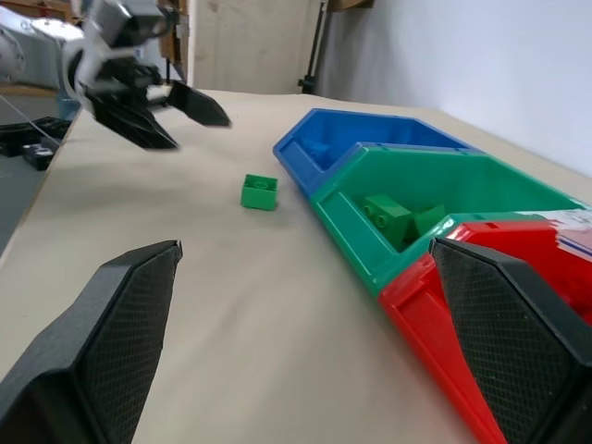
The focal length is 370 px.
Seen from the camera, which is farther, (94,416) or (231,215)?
(231,215)

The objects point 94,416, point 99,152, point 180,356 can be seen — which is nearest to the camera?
point 94,416

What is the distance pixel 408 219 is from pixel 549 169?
19.99 inches

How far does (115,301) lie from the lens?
0.066 m

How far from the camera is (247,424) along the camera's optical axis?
0.165 meters

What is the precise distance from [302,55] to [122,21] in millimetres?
1020

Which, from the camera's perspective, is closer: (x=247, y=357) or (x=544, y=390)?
(x=544, y=390)

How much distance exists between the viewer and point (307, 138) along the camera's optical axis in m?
0.406

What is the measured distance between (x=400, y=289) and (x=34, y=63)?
0.353 metres

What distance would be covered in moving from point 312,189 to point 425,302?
0.147 metres

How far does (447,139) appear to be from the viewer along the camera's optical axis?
0.392m

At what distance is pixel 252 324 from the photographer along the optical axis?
0.716 ft

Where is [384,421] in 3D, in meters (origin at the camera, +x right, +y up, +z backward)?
(0.045, -0.097, -0.175)

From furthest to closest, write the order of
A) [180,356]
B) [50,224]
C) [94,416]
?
[50,224], [180,356], [94,416]

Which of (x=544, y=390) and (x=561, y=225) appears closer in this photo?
(x=544, y=390)

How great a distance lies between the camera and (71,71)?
31.8 cm

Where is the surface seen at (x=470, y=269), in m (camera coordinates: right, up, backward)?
(0.041, -0.011, -0.084)

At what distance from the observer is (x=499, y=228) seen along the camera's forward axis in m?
0.207

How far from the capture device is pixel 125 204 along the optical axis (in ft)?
1.019

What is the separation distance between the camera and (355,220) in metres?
0.269

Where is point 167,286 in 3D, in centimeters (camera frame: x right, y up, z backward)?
(-3.1, -1.6, -9.1)

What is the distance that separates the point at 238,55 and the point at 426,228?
101.9 centimetres

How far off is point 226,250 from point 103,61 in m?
0.188
